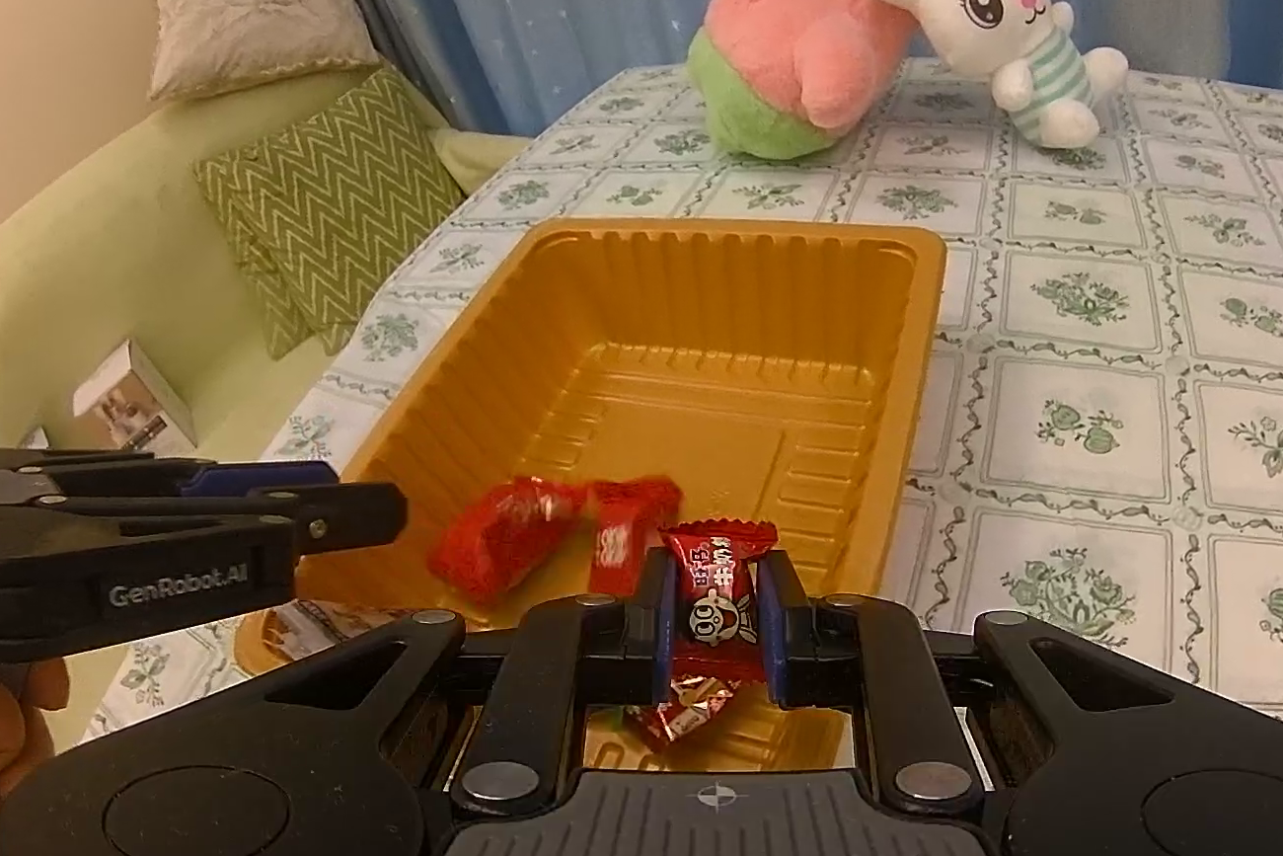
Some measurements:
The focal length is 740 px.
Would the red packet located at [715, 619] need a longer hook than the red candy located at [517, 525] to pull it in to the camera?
No.
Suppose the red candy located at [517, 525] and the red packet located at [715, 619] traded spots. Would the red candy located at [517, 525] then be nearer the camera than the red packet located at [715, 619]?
Yes.
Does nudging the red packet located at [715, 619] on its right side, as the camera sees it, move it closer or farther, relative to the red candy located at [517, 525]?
Closer.
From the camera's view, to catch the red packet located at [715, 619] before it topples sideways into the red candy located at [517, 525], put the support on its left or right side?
Left.
